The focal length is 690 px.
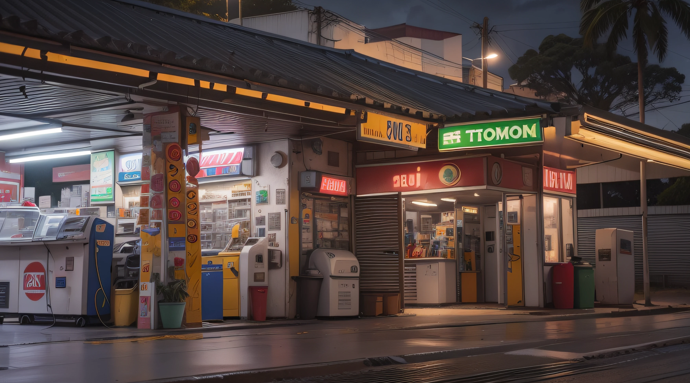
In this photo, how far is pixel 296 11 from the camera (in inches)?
1333

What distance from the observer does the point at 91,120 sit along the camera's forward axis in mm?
12975

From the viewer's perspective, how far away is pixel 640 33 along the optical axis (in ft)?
74.3

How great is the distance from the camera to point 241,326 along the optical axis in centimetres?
1209

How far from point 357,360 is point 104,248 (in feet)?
20.7

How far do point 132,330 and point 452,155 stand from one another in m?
7.87

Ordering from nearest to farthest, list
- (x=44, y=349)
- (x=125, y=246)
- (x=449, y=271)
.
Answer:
(x=44, y=349) < (x=125, y=246) < (x=449, y=271)

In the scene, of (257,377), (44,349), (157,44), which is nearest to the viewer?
(257,377)

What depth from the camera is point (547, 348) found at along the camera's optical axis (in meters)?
8.80

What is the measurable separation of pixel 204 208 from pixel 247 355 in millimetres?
7808

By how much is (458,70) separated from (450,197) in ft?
84.6

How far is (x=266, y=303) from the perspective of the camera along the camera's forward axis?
45.3 ft

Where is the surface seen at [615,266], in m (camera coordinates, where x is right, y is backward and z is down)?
(6.83, -17.28, 1.90)

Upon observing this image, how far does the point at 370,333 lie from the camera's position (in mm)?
11192

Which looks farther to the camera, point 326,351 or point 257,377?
point 326,351

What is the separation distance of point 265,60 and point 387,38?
2324 cm

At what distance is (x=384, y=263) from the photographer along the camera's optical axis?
50.9ft

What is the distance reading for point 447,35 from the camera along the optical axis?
166 feet

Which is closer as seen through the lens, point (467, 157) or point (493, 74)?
point (467, 157)

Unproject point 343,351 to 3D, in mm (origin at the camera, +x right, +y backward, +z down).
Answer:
(-15, -8618, 1982)

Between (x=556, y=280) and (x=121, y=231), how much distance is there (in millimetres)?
10119

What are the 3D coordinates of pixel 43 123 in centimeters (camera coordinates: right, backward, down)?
(-570, -1334, -129)

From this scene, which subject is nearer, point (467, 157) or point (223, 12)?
point (467, 157)
